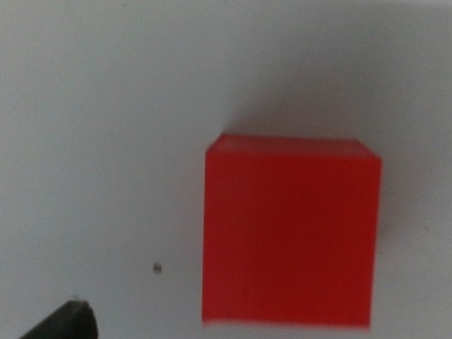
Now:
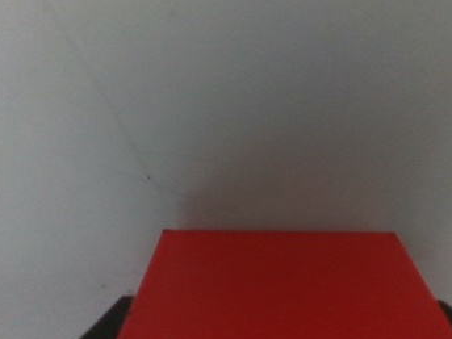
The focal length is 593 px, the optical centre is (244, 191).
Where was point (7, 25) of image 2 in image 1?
out of view
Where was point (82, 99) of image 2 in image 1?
out of view
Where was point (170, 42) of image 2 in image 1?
out of view
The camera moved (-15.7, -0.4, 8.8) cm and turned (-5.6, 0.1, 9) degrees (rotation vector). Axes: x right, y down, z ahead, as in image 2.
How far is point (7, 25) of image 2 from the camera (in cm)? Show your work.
In image 1: out of view, so can't triangulate
Depth by eye ≈ 11.8 cm
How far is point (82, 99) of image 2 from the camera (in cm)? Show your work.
In image 1: out of view, so can't triangulate
Depth by eye ≈ 12.3 cm
